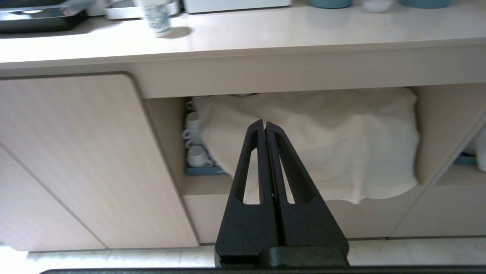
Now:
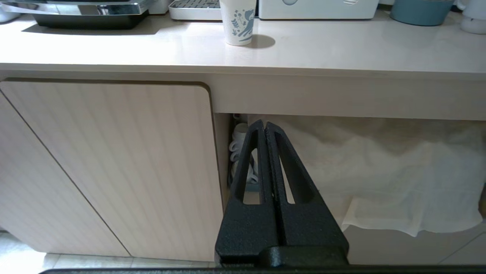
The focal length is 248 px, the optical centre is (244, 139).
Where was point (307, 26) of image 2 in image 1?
[229, 16]
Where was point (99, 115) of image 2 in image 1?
[42, 109]
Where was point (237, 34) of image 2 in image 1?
[152, 27]
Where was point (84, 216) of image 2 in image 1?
[53, 210]
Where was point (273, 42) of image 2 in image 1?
[192, 31]
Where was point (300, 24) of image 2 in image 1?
[223, 15]
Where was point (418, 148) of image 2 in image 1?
[350, 122]
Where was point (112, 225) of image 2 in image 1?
[81, 216]
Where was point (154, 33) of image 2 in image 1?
[88, 32]
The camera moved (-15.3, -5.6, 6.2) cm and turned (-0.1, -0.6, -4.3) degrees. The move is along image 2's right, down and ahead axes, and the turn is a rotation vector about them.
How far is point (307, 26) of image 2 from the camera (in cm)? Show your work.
Match in image 1: (229, 16)
Lens distortion: small
Without the rotation = (229, 16) rotated by (0.1, 0.6, 4.3) degrees = (241, 15)
Shift in x = 241 − 307 = -66 px
Pixels from centre = 241 − 244 = -3 px
Depth = (focal length × move right − pixels from centre × move ahead) / shift = (248 × (-15.3) − (-3) × 6.2) / (-66) = (-3794.4 − (-18.6)) / (-66) = -3775.8 / (-66) = 57.2 cm
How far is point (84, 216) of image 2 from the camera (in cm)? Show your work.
Match in image 1: (53, 210)
Lens distortion: small
Without the rotation = (53, 210) rotated by (0.1, 0.6, 4.3) degrees = (52, 195)
Shift in x = 52 − 84 = -32 px
Pixels from centre = 52 − 244 = -192 px
Depth = (focal length × move right − pixels from centre × move ahead) / shift = (248 × (-15.3) − (-192) × 6.2) / (-32) = (-3794.4 − (-1190.4)) / (-32) = -2604 / (-32) = 81.4 cm
